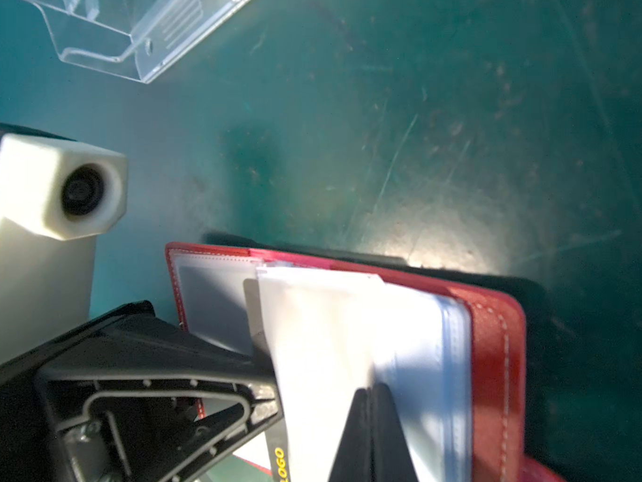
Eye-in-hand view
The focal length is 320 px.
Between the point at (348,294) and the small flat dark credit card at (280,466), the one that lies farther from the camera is the small flat dark credit card at (280,466).
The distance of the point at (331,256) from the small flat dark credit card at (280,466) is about 0.093 metres.
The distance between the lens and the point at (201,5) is 0.124 metres.
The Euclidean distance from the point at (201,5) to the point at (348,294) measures 0.115 metres.
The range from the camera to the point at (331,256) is 0.106 metres.
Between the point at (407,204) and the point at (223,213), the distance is 0.090 metres.
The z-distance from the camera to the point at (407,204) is 0.083 metres.
